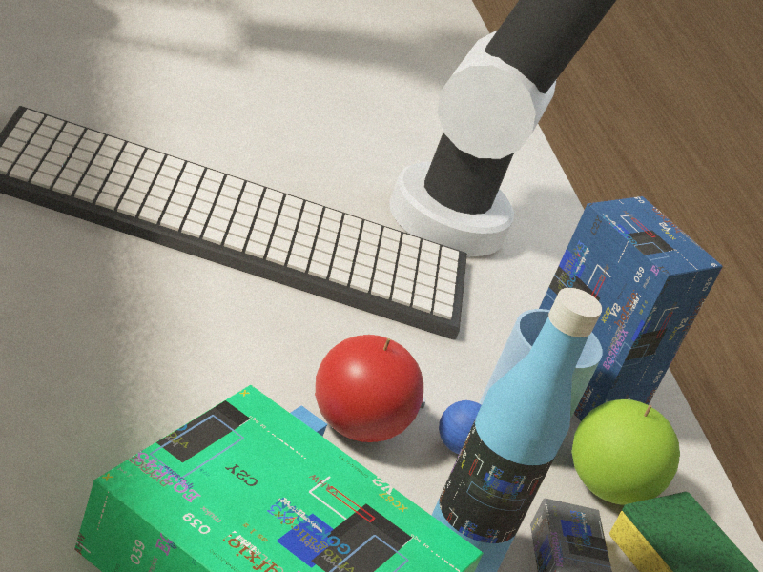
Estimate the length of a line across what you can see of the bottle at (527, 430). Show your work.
Actual size ≈ 5.8 cm
Endpoints: (481, 408), (559, 445)
Size in the image = √((559 − 481)² + (445 − 408)²) = 86 px
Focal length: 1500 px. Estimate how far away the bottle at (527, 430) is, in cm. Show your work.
Distance from the camera = focal length × actual size ÷ size in the image = 1500 × 5.8 ÷ 86 = 101.2 cm
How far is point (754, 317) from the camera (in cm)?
305.5
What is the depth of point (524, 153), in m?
1.64
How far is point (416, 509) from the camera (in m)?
1.01
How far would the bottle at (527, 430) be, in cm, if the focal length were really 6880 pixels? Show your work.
Distance from the camera = focal length × actual size ÷ size in the image = 6880 × 5.8 ÷ 86 = 464.0 cm
